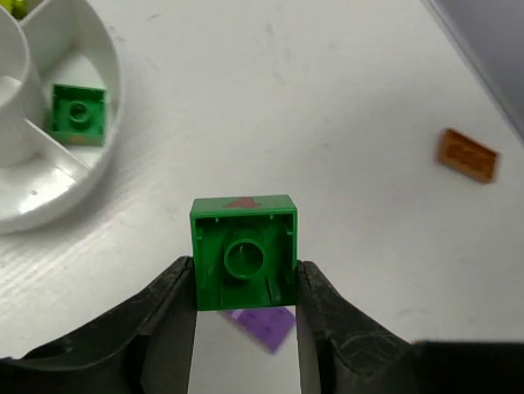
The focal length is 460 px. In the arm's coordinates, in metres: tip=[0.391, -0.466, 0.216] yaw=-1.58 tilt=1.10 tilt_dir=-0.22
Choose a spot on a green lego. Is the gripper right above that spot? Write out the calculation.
Green lego: at (244, 252)
Going straight down, the gripper lands at: (247, 270)
Offset right in the picture ≈ -0.004 m
Offset up in the picture ≈ 0.005 m
Picture right, in the arm's axes = (cos(yaw), sin(yaw)) = (cos(-1.58), sin(-1.58)) = (-0.009, -1.000)
Picture up, in the arm's axes = (-sin(yaw), cos(yaw)) = (1.000, -0.009)
Move = offset right · picture right + offset up · picture up = -0.004 · (-0.009, -1.000) + 0.005 · (1.000, -0.009) = (0.005, 0.004) m
Goal = tip + move = (0.391, -0.466) + (0.005, 0.004) = (0.396, -0.462) m
Distance to move = √(0.005² + 0.004²) = 0.006 m
Lined up (within 0.02 m)? 0.006 < 0.02, so yes
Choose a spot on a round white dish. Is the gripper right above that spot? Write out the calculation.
Round white dish: at (53, 201)
Going straight down, the gripper lands at: (247, 270)
Offset right in the picture ≈ -0.069 m
Offset up in the picture ≈ 0.043 m
Picture right, in the arm's axes = (cos(yaw), sin(yaw)) = (cos(-1.58), sin(-1.58)) = (-0.009, -1.000)
Picture up, in the arm's axes = (-sin(yaw), cos(yaw)) = (1.000, -0.009)
Move = offset right · picture right + offset up · picture up = -0.069 · (-0.009, -1.000) + 0.043 · (1.000, -0.009) = (0.044, 0.069) m
Goal = tip + move = (0.391, -0.466) + (0.044, 0.069) = (0.435, -0.397) m
Distance to move = √(0.044² + 0.069²) = 0.082 m
Lined up (within 0.02 m)? 0.082 ≥ 0.02, so no
